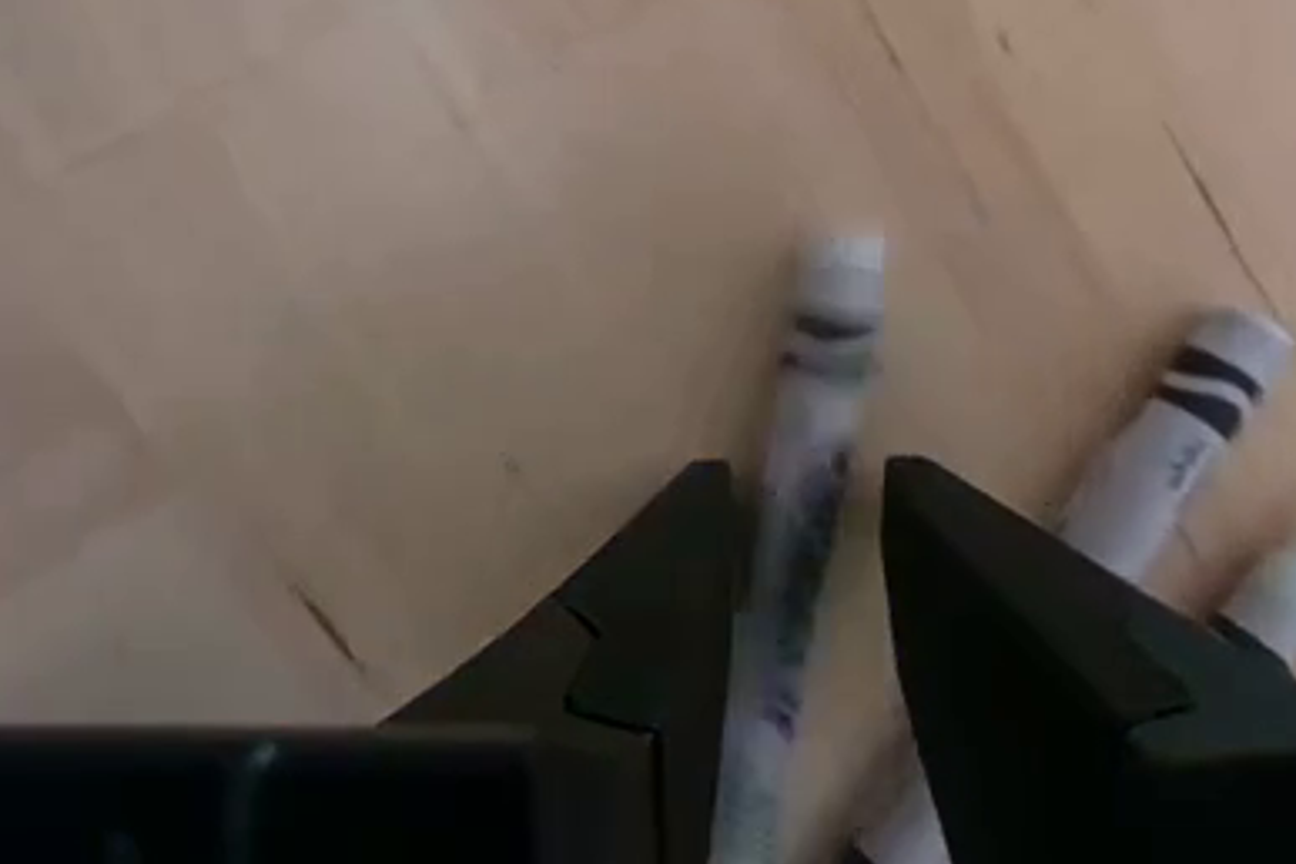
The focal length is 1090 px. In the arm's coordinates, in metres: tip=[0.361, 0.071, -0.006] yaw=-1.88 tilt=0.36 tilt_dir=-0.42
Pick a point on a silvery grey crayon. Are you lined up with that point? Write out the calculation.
Silvery grey crayon: pixel (825, 339)
Going straight down, the gripper lands at: (823, 494)
Gap right in the image ≈ 0.001 m
Gap up in the image ≈ 0.015 m
Image right, in the arm's axes = (cos(yaw), sin(yaw)) = (cos(-1.88), sin(-1.88)) = (-0.304, -0.953)
Image up, in the arm's axes = (-sin(yaw), cos(yaw)) = (0.953, -0.304)
Move = gap right * image right + gap up * image up = 0.001 * (-0.304, -0.953) + 0.015 * (0.953, -0.304) = (0.014, -0.006) m
Goal = tip + move = (0.361, 0.071) + (0.014, -0.006) = (0.375, 0.065) m
Length of the move = sqrt(0.014^2 + (-0.006)^2) = 0.015 m
Lined up (within 0.02 m)? 0.015 < 0.02, so yes
